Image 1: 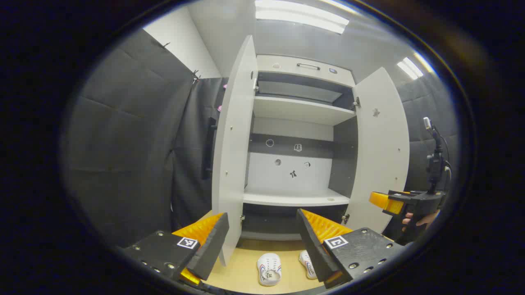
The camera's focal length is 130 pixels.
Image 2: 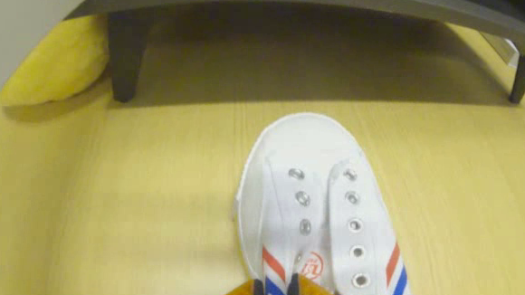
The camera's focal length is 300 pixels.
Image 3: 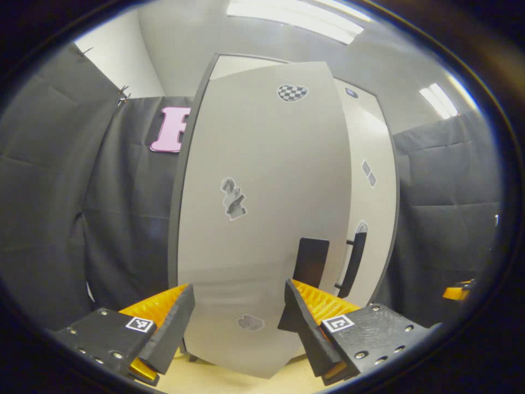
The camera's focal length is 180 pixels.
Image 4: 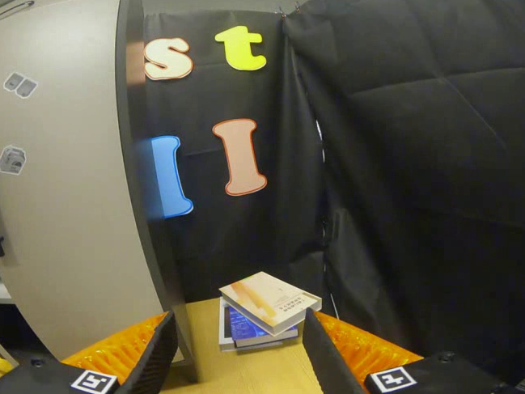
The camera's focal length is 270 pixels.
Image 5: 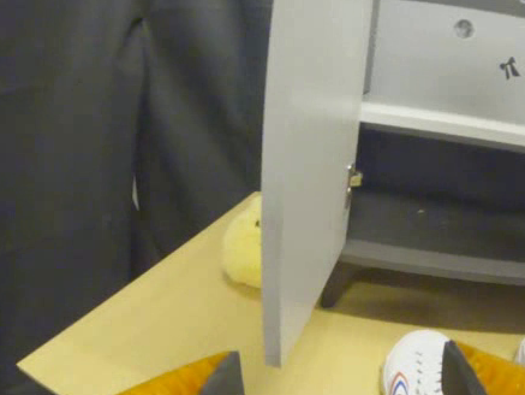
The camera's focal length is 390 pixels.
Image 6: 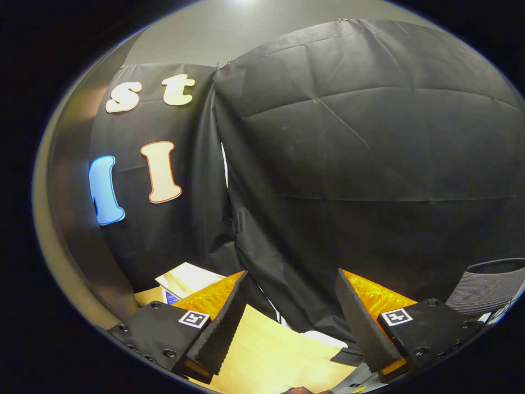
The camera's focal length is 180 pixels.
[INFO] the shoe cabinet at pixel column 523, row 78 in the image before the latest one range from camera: 540 millimetres
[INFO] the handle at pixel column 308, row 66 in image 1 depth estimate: 519 millimetres
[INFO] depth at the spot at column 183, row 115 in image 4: 814 millimetres
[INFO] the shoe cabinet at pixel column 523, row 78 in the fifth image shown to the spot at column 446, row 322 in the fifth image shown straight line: 502 millimetres
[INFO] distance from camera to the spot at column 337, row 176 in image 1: 615 millimetres
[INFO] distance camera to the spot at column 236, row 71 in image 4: 897 millimetres
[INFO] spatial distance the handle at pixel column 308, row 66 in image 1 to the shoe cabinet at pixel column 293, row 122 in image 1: 386 millimetres
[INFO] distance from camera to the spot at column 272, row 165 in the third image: 240 millimetres
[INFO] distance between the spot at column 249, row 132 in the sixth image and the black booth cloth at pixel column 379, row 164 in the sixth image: 508 millimetres
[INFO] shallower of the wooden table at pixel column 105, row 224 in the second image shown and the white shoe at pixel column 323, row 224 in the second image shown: the white shoe
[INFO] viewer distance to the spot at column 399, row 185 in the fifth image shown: 717 millimetres
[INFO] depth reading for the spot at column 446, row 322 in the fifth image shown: 512 millimetres
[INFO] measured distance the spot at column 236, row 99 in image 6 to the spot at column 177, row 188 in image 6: 547 millimetres
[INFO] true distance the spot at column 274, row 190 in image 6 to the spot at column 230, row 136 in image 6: 381 millimetres
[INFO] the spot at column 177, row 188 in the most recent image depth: 776 millimetres
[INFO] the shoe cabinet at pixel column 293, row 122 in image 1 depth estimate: 739 millimetres
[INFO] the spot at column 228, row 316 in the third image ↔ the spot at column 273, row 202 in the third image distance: 227 millimetres
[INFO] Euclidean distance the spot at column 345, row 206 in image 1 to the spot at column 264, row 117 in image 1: 690 millimetres
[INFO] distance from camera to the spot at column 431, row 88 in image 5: 610 millimetres
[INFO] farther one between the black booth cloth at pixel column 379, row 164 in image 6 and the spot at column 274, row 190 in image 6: the spot at column 274, row 190 in image 6
